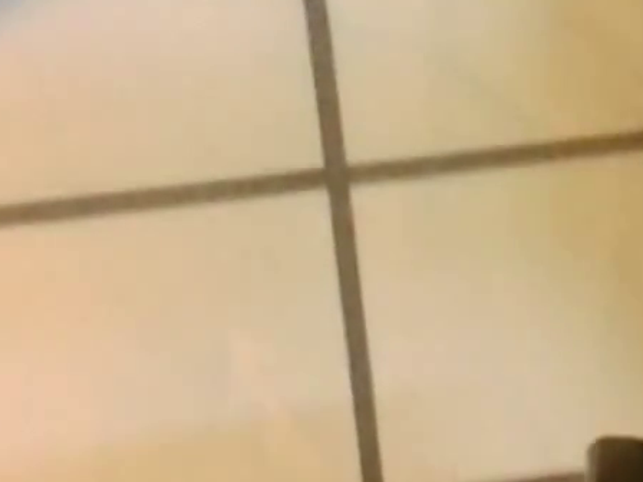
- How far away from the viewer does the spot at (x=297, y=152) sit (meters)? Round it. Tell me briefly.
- About 0.14 metres.
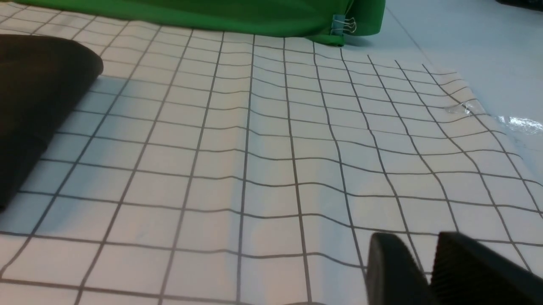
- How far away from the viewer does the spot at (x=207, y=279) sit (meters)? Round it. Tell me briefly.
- About 0.26 metres.
